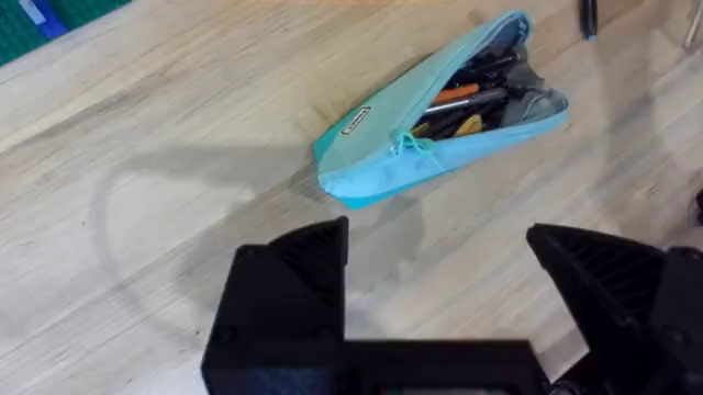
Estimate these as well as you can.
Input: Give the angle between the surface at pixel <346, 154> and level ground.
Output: ~67 deg.
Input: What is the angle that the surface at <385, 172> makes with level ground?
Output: ~66 deg.
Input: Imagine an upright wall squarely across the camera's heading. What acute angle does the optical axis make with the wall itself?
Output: ~15 deg.
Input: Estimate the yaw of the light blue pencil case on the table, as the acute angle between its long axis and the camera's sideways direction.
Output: ~28 deg.
